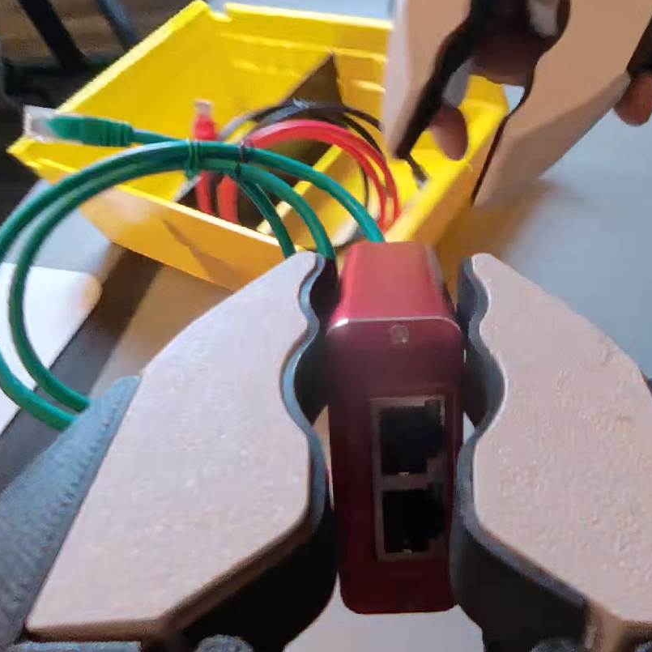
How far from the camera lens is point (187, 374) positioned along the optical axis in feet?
0.32

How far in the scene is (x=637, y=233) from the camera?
0.41 metres

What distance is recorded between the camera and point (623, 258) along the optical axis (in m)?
0.40

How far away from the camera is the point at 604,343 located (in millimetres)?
97

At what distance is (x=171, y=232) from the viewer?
1.481 ft

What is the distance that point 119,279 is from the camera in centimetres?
53.8

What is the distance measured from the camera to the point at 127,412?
91 millimetres
